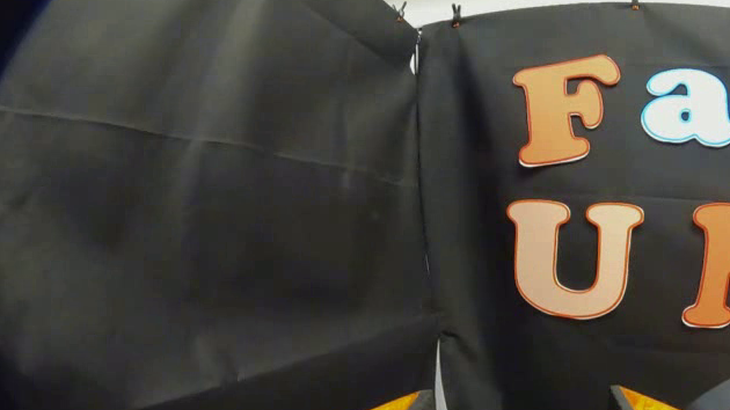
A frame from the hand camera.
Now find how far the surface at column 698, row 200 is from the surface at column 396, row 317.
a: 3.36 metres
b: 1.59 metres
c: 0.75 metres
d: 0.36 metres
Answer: c
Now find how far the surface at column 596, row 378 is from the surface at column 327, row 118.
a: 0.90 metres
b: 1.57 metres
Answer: a
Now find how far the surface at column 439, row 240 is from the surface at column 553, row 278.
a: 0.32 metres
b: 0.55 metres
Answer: a
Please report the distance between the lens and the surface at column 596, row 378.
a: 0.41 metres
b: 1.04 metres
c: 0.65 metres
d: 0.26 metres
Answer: c
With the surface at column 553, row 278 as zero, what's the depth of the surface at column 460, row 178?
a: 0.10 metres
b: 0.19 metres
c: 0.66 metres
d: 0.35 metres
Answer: b
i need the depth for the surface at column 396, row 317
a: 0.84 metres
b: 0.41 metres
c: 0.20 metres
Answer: a
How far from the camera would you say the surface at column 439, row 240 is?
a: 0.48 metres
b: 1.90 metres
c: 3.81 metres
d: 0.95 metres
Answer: d
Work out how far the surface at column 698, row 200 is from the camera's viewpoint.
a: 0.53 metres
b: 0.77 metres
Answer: a
